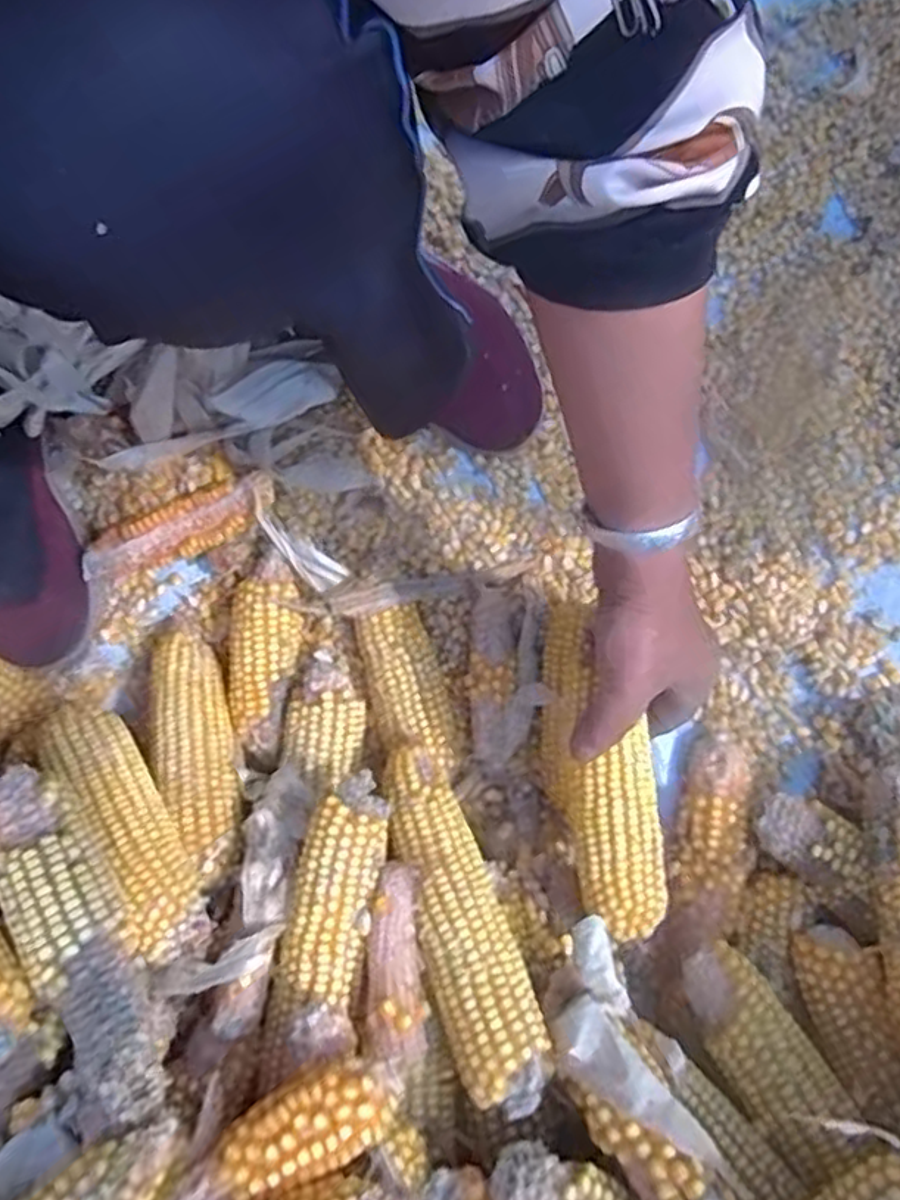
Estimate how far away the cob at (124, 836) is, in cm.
47.5
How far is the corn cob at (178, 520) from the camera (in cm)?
61.0
